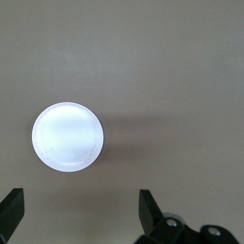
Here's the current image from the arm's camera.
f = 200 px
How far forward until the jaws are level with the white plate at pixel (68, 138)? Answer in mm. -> 363 mm
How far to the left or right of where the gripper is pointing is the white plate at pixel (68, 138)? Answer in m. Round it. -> left 0.06 m
